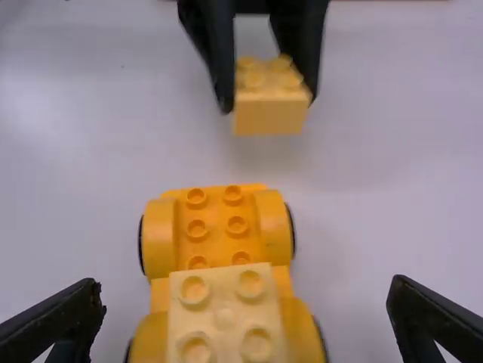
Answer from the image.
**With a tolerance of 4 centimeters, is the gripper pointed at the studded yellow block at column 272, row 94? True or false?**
False

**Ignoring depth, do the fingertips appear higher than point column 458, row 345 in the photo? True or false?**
True

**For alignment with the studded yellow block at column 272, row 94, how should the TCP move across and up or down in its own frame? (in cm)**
right by 1.2; up by 5.2

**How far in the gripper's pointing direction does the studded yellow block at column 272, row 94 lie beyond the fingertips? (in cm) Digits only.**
5.9

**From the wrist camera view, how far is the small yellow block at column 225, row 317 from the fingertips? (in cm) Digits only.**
1.4

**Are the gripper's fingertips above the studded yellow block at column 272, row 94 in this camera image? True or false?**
False

